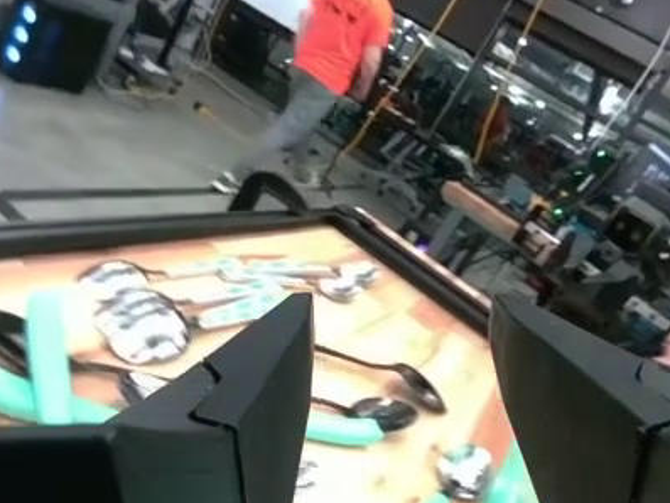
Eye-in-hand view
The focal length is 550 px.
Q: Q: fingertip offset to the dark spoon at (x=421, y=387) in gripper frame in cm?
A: Right by 5.1 centimeters, down by 25.7 centimeters and forward by 32.4 centimeters
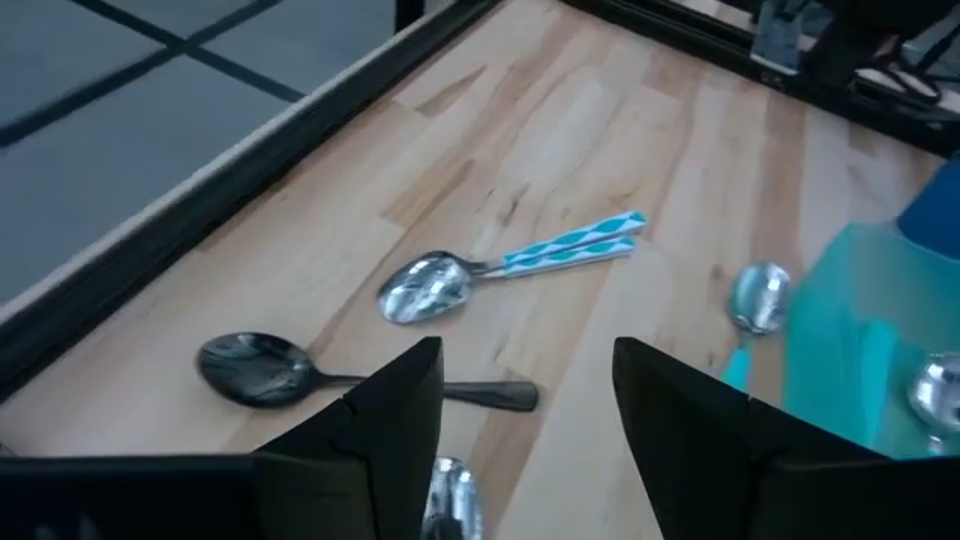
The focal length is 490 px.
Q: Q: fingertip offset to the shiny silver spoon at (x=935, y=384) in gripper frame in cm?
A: Right by 27.0 centimeters, down by 11.2 centimeters and forward by 16.4 centimeters
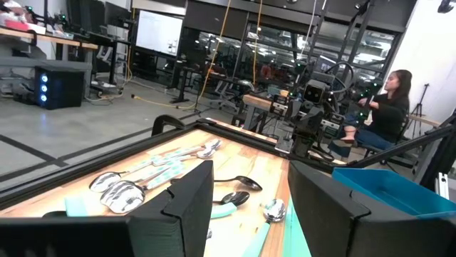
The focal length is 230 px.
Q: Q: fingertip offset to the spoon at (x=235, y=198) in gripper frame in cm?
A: Left by 0.2 centimeters, down by 20.7 centimeters and forward by 26.0 centimeters
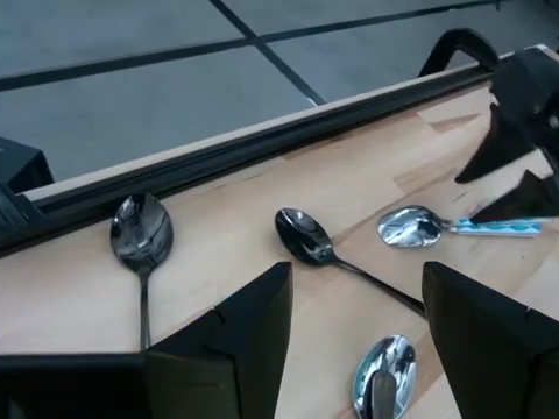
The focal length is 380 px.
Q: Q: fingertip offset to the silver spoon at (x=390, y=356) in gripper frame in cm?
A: Right by 3.3 centimeters, down by 11.6 centimeters and forward by 10.2 centimeters
